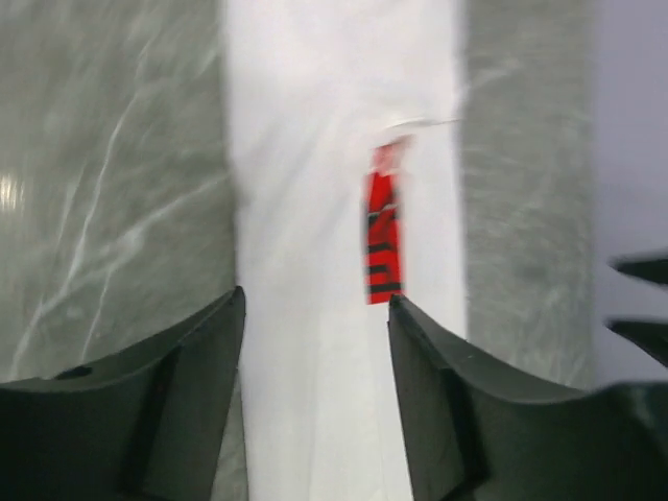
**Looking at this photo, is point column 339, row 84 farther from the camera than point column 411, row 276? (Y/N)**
N

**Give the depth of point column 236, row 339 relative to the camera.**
Around 13.8 centimeters

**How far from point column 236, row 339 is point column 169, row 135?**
Around 18.8 centimeters

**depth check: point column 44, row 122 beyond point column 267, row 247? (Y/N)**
N

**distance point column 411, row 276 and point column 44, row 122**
Around 31.9 centimeters

